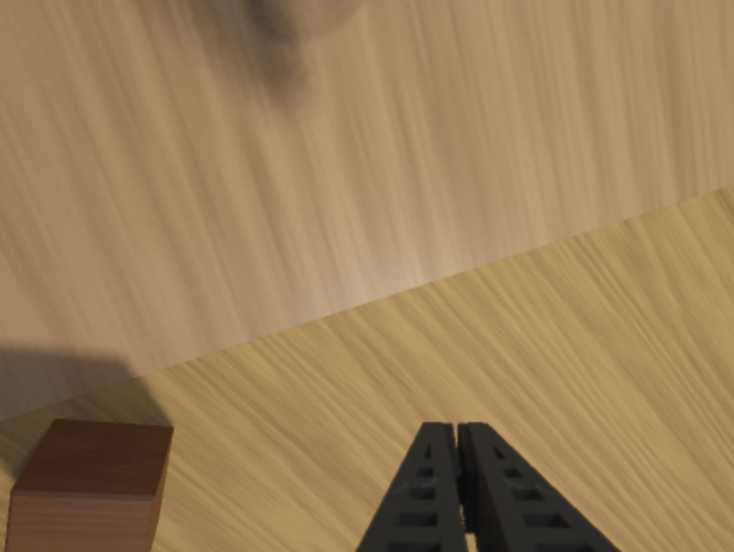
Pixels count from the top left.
Ranking pixel column 581, row 269 and pixel column 286, row 53 by depth, the farther comes out as pixel column 581, row 269.
In this image, the depth of the cube at pixel column 85, row 514 is roughly 0.164 m.
Measured from the camera, the closer of pixel column 181, row 541 and pixel column 437, row 29 is pixel column 437, row 29.
Along the camera's viewing axis, pixel column 417, row 348 is 0.203 m out.
Pixel column 712, row 132 lies at roughly 0.194 m from the camera.
The Euclidean distance from the cube at pixel column 85, row 514 to pixel column 437, row 29 measures 0.166 m.
